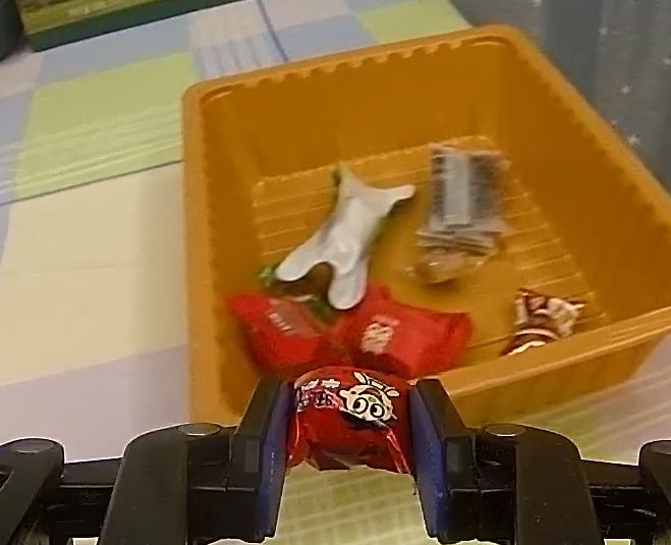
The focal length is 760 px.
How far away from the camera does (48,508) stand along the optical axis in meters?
0.083

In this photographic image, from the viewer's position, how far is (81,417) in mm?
361

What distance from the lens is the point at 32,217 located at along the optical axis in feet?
1.620

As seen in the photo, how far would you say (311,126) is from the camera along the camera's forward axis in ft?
1.554

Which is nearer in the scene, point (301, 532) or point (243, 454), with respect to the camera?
point (243, 454)

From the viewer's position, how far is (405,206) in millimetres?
447

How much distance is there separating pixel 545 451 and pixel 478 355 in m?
0.270

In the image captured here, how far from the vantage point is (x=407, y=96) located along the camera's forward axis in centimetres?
47.5

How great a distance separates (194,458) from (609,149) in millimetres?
315

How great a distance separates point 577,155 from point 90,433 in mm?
284

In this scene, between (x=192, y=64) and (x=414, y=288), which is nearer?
(x=414, y=288)

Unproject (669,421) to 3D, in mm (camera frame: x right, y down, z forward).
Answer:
(146, 68, 310)

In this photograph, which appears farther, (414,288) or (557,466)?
(414,288)

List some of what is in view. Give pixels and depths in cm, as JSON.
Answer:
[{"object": "red snack", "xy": [346, 418], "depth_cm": 13.7}]

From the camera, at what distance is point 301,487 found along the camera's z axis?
318 millimetres

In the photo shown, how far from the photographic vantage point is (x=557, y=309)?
34.6cm

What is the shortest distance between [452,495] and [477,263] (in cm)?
30.5

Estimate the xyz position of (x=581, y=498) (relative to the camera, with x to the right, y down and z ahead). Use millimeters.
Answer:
(27, 25, 79)
